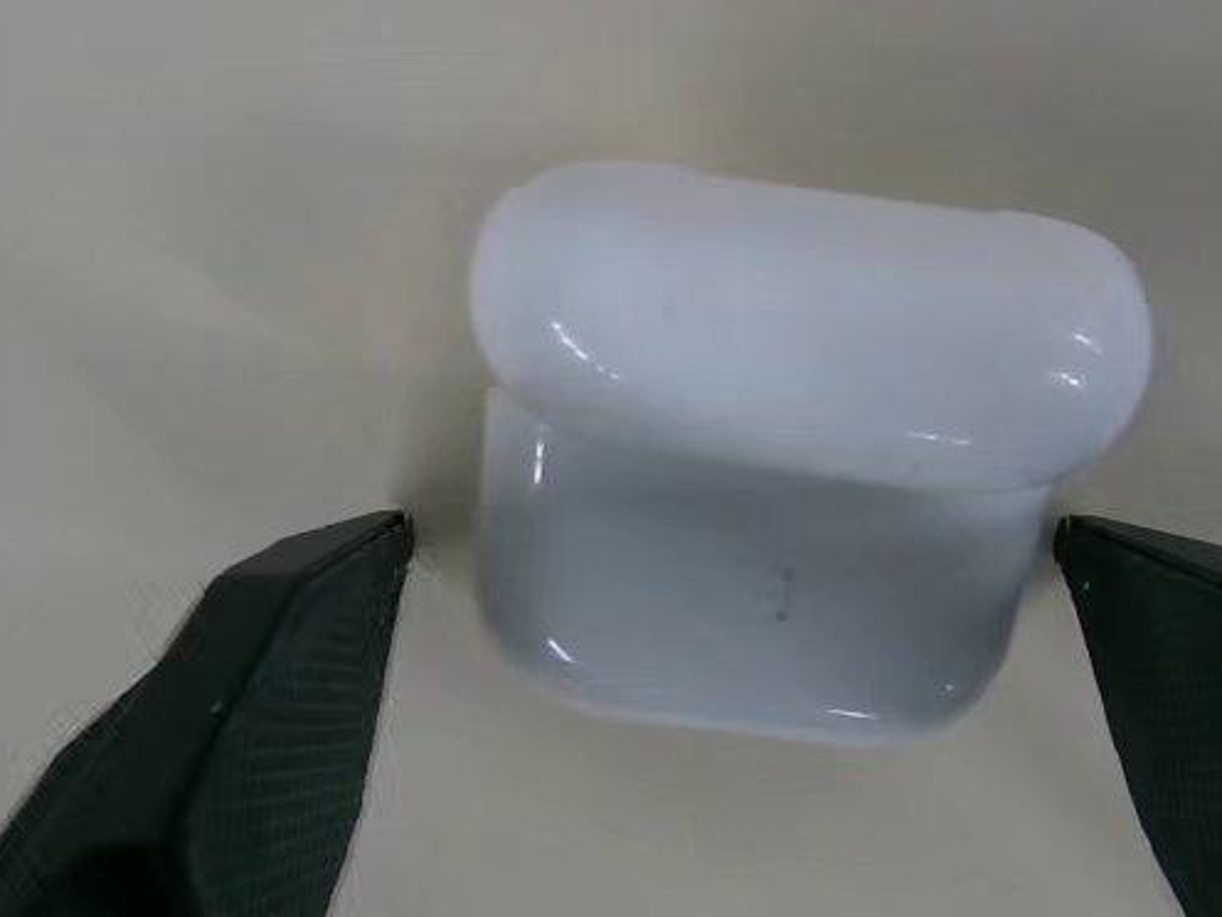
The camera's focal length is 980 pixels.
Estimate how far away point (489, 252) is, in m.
0.071
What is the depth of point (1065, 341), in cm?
6.9
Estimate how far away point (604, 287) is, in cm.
6.7
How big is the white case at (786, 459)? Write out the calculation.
True size ≈ 5.1 cm
Edges: (483, 419), (1049, 495)
Size in pixels = √((1049 − 483)² + (495 − 419)²) = 571 px
